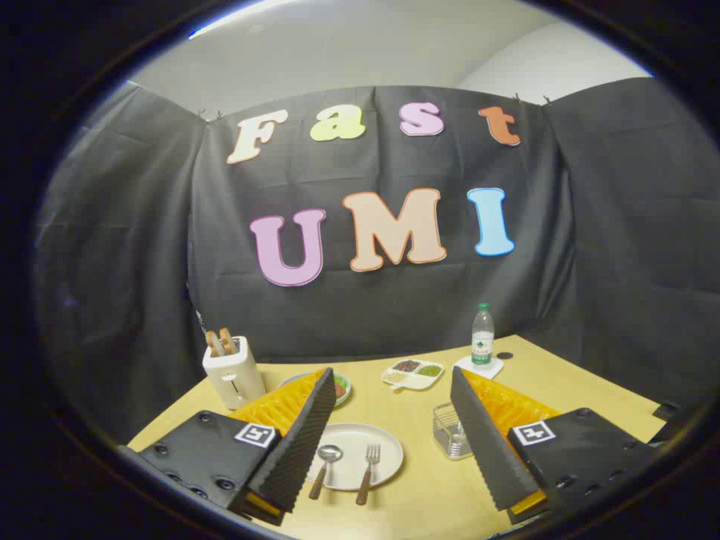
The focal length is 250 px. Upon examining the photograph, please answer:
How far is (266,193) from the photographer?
90.5 centimetres

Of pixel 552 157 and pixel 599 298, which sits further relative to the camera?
pixel 552 157

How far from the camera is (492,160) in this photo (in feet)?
2.739

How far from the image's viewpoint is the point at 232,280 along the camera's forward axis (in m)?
0.923

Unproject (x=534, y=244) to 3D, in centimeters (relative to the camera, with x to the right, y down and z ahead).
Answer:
(68.8, -12.6, 80.0)

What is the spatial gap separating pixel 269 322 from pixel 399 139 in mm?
985

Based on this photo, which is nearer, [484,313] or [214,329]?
[484,313]

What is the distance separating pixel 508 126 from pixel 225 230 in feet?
4.528

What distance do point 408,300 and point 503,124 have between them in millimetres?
1042

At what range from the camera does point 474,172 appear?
84.4cm

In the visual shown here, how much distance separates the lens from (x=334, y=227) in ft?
2.917

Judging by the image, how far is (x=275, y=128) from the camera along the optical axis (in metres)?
0.906

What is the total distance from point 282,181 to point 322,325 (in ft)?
2.185

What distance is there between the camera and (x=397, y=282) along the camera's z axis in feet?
2.882

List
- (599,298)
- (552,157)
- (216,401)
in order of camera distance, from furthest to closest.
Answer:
(552,157), (599,298), (216,401)

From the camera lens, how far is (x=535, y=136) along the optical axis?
775 mm

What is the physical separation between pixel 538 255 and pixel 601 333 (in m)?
0.497

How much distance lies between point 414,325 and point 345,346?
0.922ft

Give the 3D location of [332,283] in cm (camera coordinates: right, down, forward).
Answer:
(-10.1, 5.4, 89.5)

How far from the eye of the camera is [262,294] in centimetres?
91.5

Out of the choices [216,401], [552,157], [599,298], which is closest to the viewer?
[216,401]

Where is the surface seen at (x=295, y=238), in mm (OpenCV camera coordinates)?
(-244, -137, 901)
